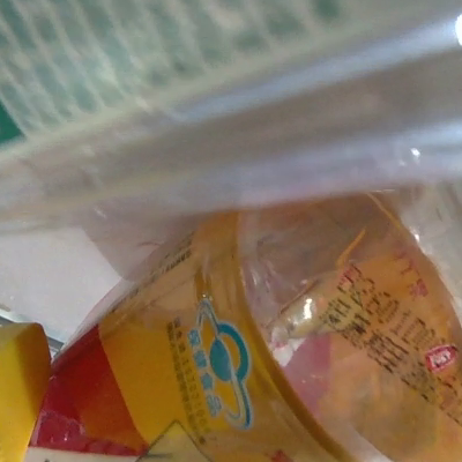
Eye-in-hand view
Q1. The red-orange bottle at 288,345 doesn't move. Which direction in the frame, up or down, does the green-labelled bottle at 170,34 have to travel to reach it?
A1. Down

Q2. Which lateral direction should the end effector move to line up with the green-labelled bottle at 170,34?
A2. Left

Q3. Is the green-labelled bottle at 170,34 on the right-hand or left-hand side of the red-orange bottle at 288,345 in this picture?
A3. Left

